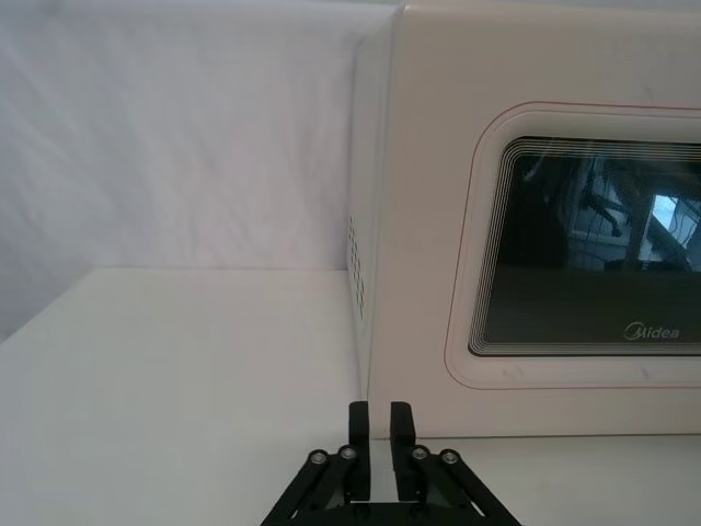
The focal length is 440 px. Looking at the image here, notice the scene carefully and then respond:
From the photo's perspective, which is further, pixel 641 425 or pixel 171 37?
pixel 171 37

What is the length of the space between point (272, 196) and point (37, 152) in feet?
0.818

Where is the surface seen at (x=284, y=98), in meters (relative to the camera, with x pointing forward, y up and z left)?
(0.453, 0.173, 0.073)

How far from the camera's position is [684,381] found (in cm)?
26.4

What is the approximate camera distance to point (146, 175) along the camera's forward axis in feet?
1.564

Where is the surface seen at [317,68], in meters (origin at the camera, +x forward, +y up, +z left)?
(0.443, 0.199, 0.038)

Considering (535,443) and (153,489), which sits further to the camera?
(535,443)

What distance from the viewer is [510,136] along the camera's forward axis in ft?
0.643

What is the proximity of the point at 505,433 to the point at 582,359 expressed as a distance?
6.8 cm

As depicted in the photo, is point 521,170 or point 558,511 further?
point 558,511

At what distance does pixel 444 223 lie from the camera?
0.212m

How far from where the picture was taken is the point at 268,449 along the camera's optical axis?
0.949 ft

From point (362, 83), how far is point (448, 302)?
0.225m

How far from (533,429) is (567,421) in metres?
0.022

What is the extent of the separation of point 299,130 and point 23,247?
1.130 ft

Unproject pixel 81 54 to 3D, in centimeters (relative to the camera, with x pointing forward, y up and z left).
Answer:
(42.3, 20.5, 26.8)

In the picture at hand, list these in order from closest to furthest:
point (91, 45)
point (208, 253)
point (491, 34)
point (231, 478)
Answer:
point (491, 34), point (231, 478), point (91, 45), point (208, 253)

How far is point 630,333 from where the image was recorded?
0.827 feet

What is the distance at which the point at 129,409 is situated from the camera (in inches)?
12.26

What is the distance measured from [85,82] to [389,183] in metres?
0.395

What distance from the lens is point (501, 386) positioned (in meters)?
0.258

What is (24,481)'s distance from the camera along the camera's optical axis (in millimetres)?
255

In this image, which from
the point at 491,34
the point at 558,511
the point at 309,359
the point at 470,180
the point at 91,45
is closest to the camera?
the point at 491,34
